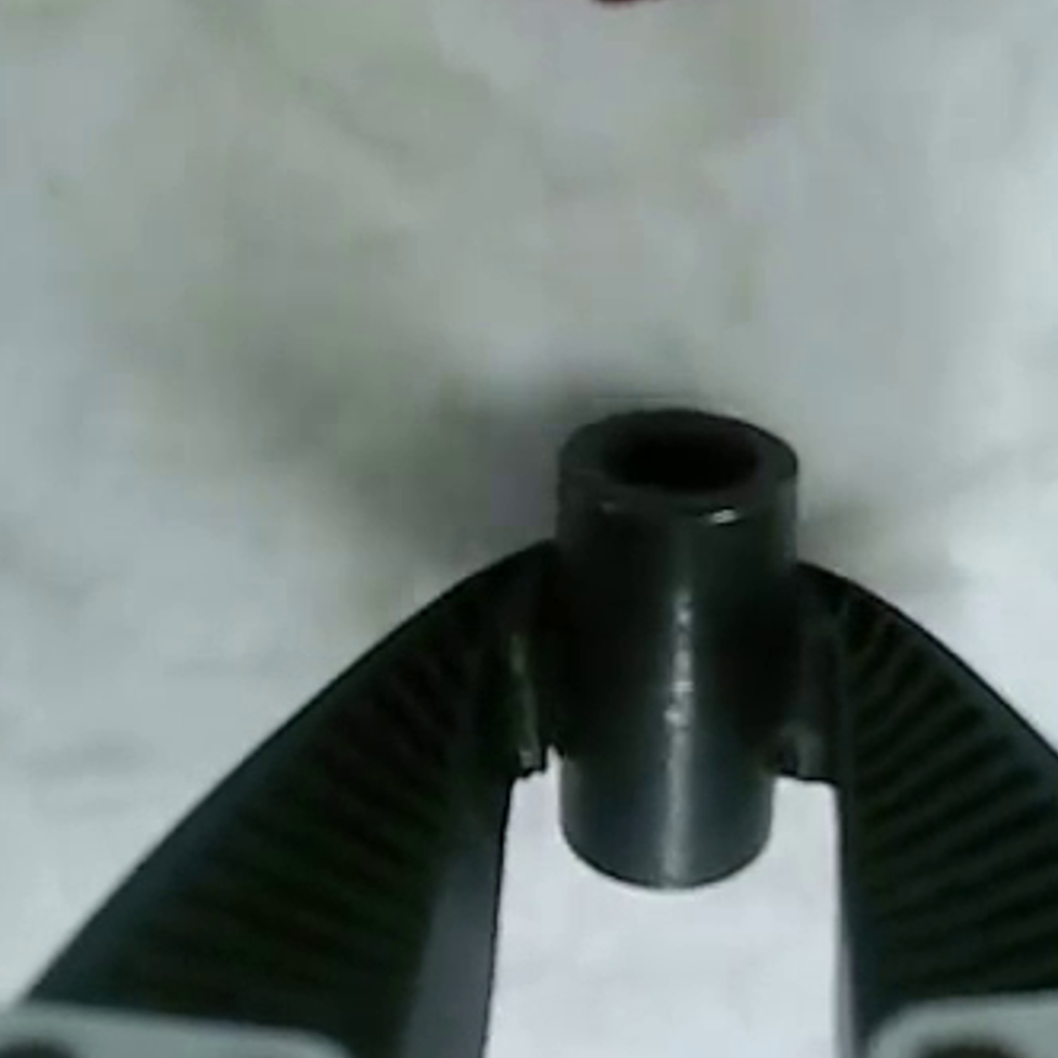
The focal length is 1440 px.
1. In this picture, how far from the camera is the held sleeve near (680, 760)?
11.3 centimetres
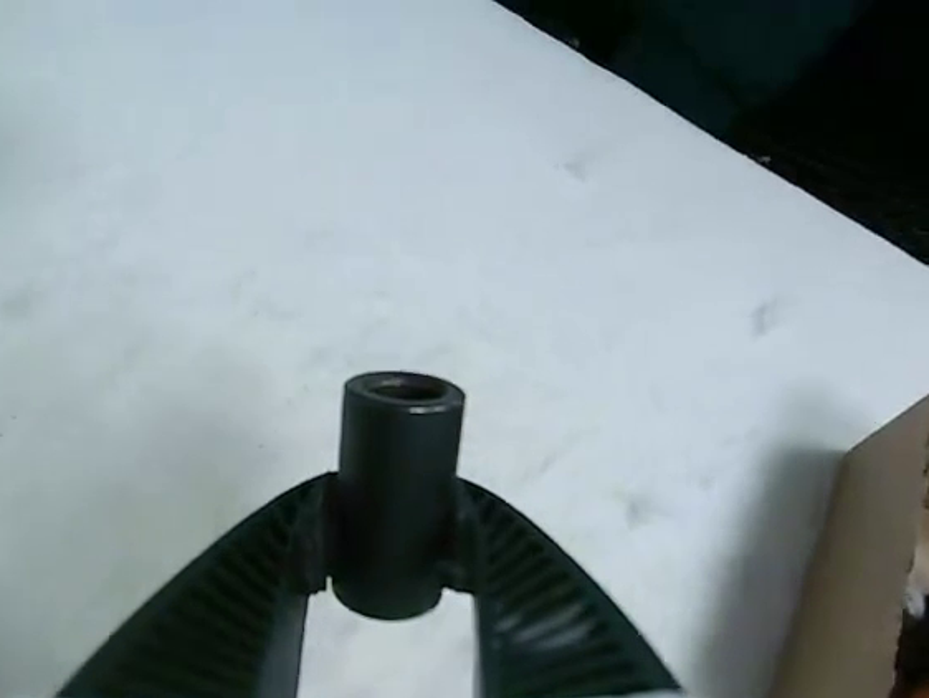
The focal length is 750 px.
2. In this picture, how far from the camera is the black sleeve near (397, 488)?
11.9 centimetres
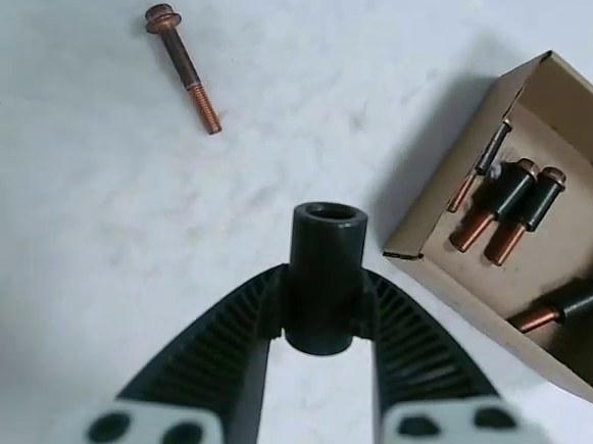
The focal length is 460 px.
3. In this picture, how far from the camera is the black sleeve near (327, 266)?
11.5 centimetres
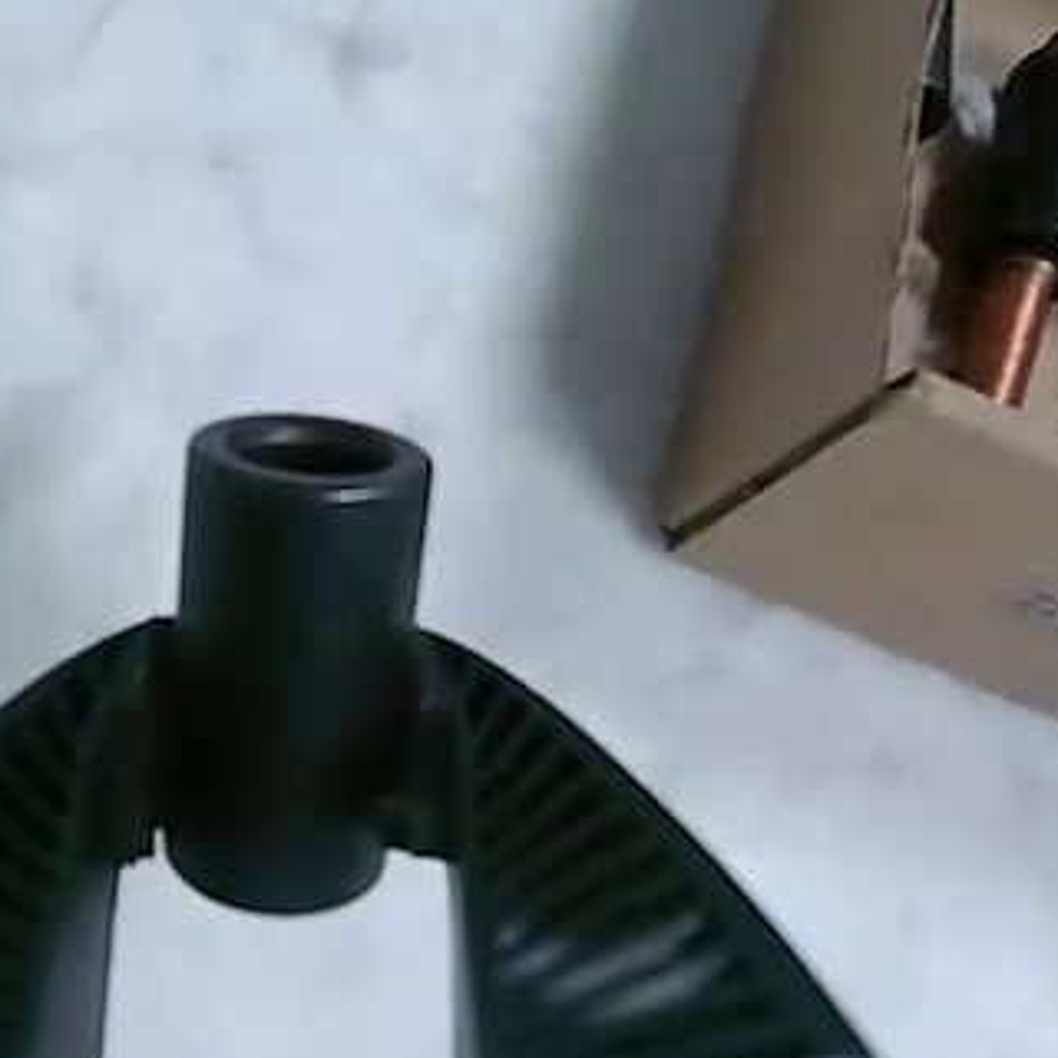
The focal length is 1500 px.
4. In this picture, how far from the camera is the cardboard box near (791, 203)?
19.5 centimetres
